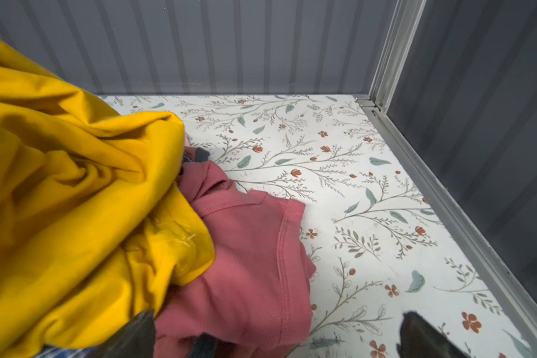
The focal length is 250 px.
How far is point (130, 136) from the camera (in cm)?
21.2
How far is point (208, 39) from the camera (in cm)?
46.5
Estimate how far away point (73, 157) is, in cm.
19.7
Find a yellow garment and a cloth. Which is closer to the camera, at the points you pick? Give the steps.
Yellow garment: pixel (73, 231), depth ≈ 12.1 cm
Cloth: pixel (246, 303), depth ≈ 14.4 cm
Depths: 12.1 < 14.4
Answer: yellow garment
